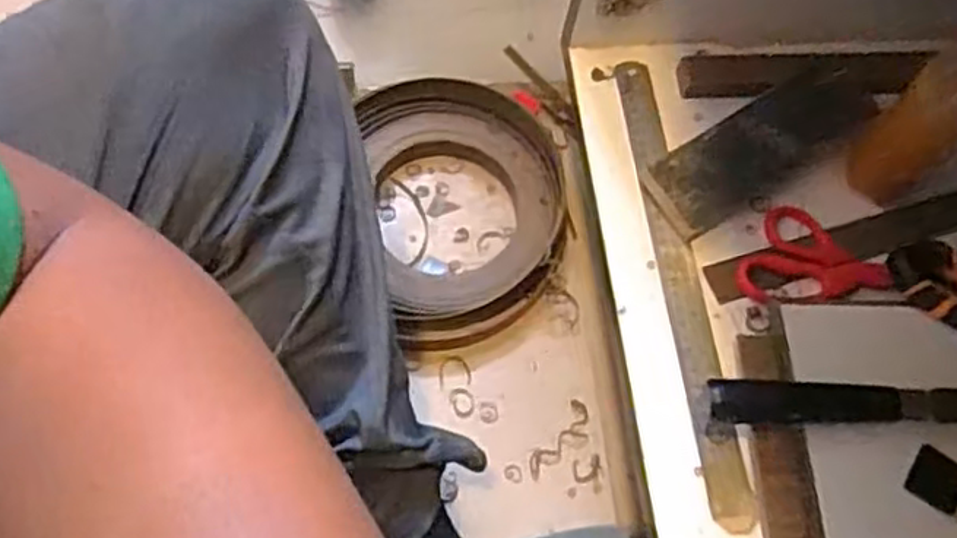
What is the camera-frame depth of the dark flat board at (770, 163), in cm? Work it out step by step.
Edge pixels: (662, 212), (861, 85)
True span across the line of sight: about 17.1 cm
Span in the image = sqrt((861 - 662)^2 + (212 - 85)^2) = 236 px
Focal length: about 890 px
Depth = focal length * true span / span in the image = 890 * 17.1 / 236 = 64.5 cm
